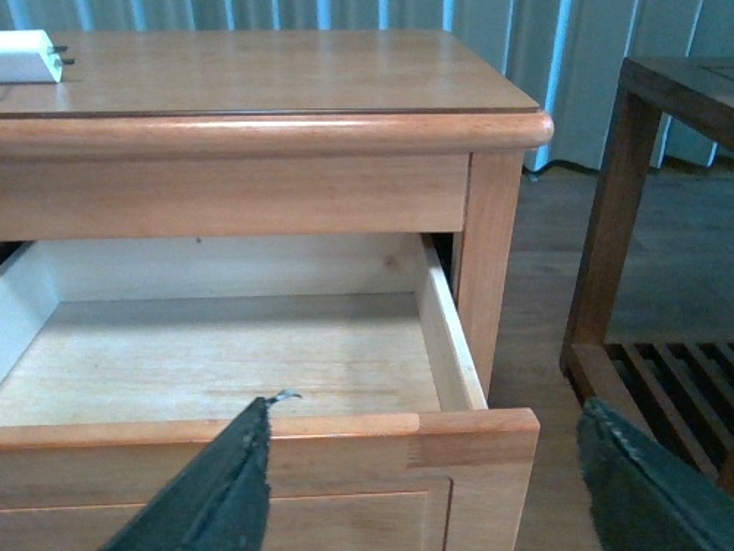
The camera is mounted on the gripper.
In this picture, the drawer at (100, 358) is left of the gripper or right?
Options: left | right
left
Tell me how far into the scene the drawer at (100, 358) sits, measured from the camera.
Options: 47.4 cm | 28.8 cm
47.4 cm
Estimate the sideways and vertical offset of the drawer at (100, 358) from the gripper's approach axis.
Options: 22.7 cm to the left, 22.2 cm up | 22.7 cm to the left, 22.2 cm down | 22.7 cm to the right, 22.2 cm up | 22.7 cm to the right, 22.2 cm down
22.7 cm to the left, 22.2 cm down
